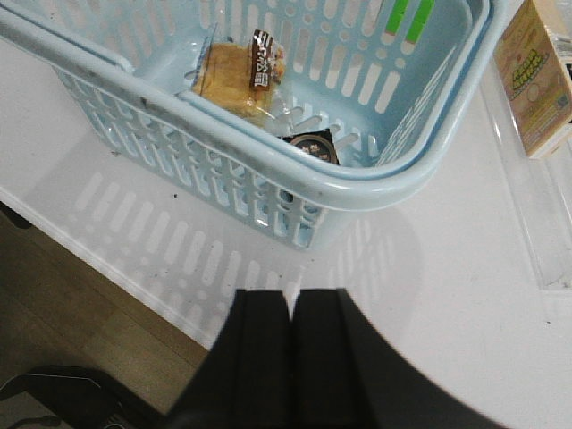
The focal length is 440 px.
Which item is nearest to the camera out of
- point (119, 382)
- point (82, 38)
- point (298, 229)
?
point (82, 38)

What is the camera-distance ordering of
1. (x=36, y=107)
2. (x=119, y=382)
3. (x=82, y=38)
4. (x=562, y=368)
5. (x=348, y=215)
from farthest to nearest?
(x=119, y=382), (x=36, y=107), (x=562, y=368), (x=348, y=215), (x=82, y=38)

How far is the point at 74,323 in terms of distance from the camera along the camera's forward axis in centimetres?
109.6

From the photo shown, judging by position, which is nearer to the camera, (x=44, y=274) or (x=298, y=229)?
(x=298, y=229)

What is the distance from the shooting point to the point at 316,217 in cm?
29.8

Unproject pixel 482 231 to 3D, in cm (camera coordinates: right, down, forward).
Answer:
(19.2, 2.7, 42.7)

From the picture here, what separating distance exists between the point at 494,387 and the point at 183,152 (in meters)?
0.312

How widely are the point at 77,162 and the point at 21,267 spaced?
893 mm

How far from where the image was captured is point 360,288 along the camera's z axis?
1.282 feet

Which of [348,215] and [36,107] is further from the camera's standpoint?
[36,107]

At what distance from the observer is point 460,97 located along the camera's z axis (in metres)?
0.256

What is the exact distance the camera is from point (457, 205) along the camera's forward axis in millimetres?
438

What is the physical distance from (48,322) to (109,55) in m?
1.042

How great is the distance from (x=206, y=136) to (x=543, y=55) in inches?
14.81

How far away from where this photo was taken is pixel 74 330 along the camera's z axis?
42.83 inches

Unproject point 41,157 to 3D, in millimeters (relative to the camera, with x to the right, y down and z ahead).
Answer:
(-229, -44, 421)

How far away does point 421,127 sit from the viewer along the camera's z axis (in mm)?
252

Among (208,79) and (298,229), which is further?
(208,79)

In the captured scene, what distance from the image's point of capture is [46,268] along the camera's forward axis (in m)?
1.151

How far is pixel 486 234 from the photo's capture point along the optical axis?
16.77 inches

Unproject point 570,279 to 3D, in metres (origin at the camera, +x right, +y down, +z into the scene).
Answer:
(0.267, 0.070, 0.412)

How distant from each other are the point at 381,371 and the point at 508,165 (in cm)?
45.0

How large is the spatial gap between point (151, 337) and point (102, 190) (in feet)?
2.562
